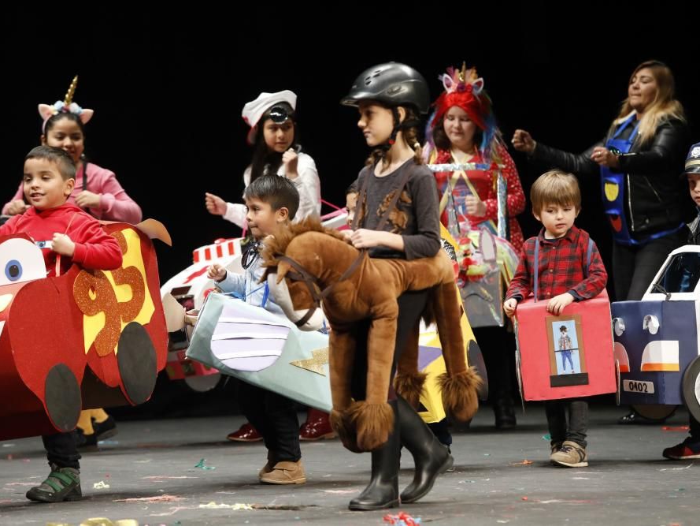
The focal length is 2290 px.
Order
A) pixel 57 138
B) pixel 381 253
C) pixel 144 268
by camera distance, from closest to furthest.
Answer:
pixel 381 253 < pixel 144 268 < pixel 57 138

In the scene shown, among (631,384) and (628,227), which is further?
(628,227)

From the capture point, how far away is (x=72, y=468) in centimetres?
683

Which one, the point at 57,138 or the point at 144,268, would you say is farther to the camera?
the point at 57,138

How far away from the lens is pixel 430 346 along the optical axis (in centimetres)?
842

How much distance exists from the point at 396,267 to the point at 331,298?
270mm

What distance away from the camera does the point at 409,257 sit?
5.92 metres

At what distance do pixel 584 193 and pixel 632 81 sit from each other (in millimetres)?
3123

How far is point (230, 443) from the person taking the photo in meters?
10.5

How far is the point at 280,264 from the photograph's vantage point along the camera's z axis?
220 inches

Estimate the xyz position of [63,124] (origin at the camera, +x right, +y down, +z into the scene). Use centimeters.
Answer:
(-121, -59, 966)

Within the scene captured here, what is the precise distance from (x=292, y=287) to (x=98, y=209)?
3.92 m

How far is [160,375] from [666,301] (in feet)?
20.6

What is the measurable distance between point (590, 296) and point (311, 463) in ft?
4.32

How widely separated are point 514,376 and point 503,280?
4.03 meters

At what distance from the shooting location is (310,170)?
10.2m

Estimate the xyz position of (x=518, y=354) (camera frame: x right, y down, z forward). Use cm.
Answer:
(60, 32, 813)

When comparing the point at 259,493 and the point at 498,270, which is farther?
the point at 498,270

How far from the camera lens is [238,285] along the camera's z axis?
8256 millimetres

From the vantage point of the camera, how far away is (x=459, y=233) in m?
10.5

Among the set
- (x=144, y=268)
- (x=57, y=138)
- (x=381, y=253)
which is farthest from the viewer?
(x=57, y=138)

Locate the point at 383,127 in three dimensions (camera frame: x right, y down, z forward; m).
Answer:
(0.09, -0.36, 6.16)

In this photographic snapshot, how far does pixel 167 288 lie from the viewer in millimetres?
10263
